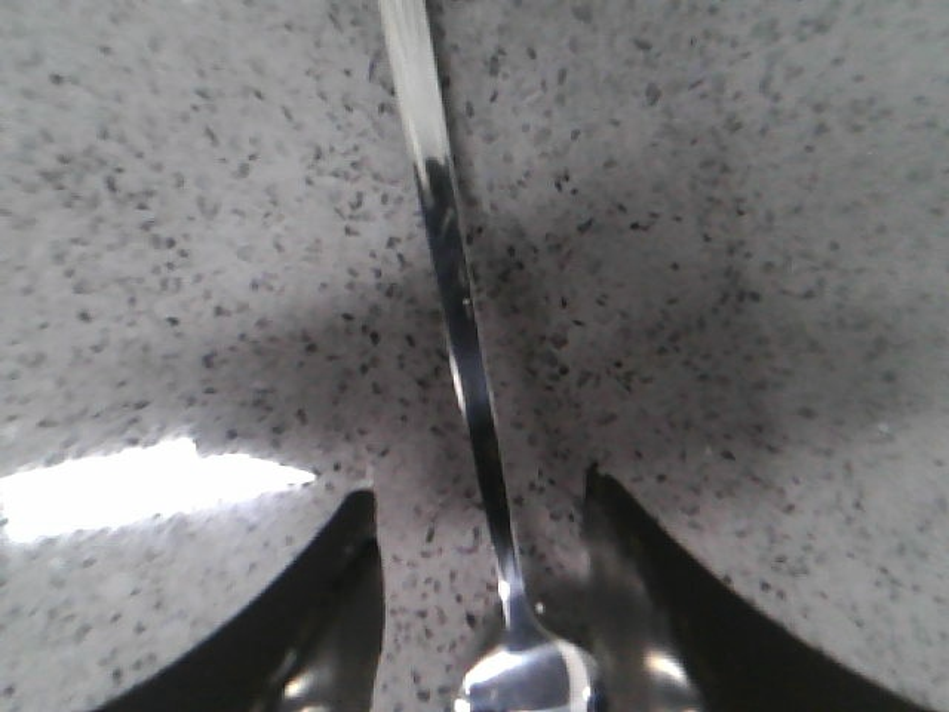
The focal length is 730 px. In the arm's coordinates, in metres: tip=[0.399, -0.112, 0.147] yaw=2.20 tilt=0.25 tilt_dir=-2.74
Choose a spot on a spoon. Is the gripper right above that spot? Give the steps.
Spoon: at (460, 340)
Going straight down, the gripper lands at: (476, 474)
Gap right in the image: about -0.003 m
Gap up in the image: about 0.028 m
Image right, in the arm's axes = (cos(yaw), sin(yaw)) = (cos(2.20), sin(2.20)) = (-0.589, 0.808)
Image up, in the arm's axes = (-sin(yaw), cos(yaw)) = (-0.808, -0.589)
Move = gap right * image right + gap up * image up = -0.003 * (-0.589, 0.808) + 0.028 * (-0.808, -0.589) = (-0.021, -0.019) m
Target = tip + move = (0.399, -0.112) + (-0.021, -0.019) = (0.378, -0.131) m
Length of the move = sqrt((-0.021)^2 + (-0.019)^2) = 0.028 m
Lined up (within 0.02 m)? 0.028 >= 0.02, so no
